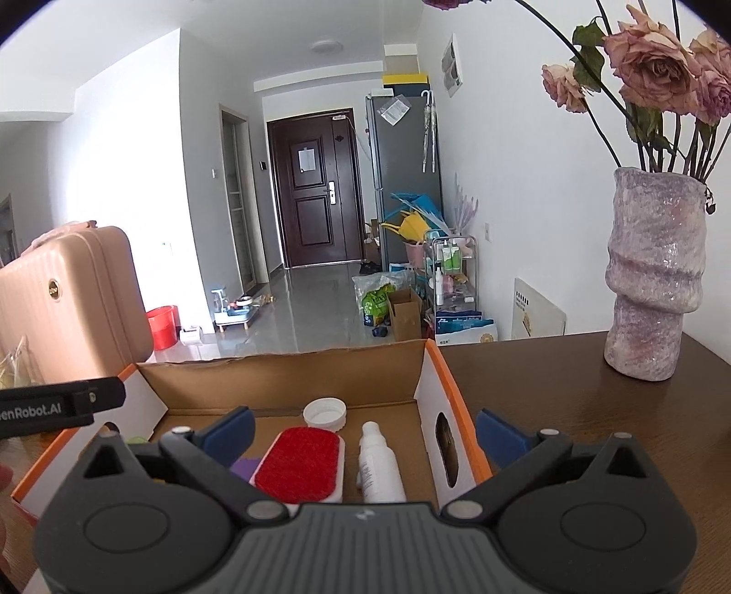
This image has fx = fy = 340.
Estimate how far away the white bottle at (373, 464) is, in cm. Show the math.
Physical size: about 2.8 cm
Edges: (359, 468), (396, 459)
Apparent size = sqrt((396 - 359)^2 + (468 - 459)^2) = 38 px
Depth = focal length * physical size / apparent size = 340 * 2.8 / 38 = 25.1 cm
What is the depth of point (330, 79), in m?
3.475
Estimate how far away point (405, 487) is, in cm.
24.0
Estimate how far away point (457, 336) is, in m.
1.544
